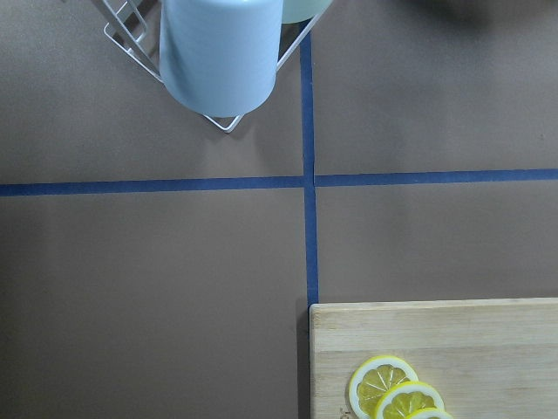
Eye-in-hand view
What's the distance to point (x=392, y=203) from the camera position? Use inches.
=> Around 13.9 in.
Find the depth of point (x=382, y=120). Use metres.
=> Point (x=382, y=120) sits about 0.352 m away.
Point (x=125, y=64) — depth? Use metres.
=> I'd say 0.346 m.
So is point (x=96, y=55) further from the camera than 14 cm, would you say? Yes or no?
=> Yes
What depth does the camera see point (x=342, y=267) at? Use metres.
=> Depth: 0.351 m.
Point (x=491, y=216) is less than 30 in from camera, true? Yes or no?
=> Yes
